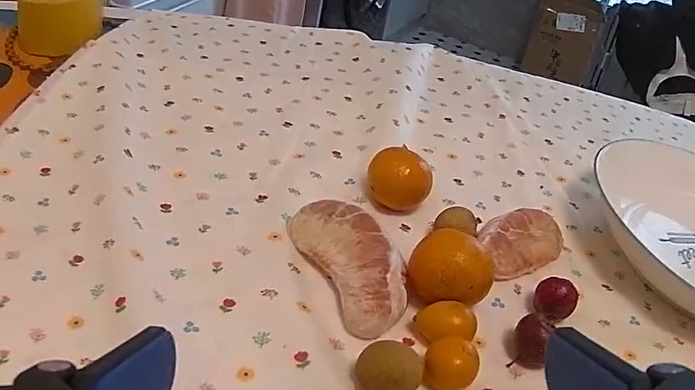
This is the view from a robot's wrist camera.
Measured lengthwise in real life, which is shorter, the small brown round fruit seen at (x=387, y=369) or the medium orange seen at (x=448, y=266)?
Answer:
The small brown round fruit.
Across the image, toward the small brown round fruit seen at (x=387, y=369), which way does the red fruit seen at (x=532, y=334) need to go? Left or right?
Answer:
Left.
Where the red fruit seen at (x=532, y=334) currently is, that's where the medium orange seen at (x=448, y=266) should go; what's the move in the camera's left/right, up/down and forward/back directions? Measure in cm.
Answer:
4.0 centimeters right / 3.3 centimeters down / 0.8 centimeters back.
